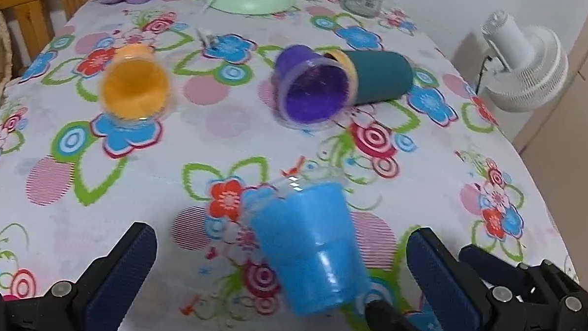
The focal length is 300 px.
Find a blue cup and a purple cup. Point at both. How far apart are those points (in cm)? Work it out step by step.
Blue cup: pixel (310, 248), depth: about 16.2 cm
Purple cup: pixel (313, 88), depth: about 33.6 cm
Offset in the image plane: about 12.0 cm
Depth offset = 33.6 - 16.2 = 17.4 cm
Distance = sqrt(offset in the image plane^2 + depth offset^2) = sqrt(12.0^2 + 17.4^2) = 21.1 cm
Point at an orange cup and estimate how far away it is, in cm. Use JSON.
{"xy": [136, 88], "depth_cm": 31.3}
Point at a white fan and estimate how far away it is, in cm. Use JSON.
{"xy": [526, 64], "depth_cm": 58.0}
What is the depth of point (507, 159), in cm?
31.9
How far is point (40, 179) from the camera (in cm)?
22.4
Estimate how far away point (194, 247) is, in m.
0.211
